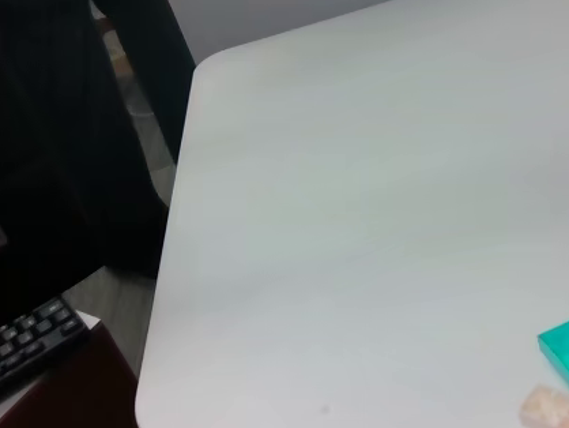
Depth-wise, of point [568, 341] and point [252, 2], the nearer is point [568, 341].
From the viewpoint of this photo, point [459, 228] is 427 mm away.
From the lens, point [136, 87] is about 2401 mm away.
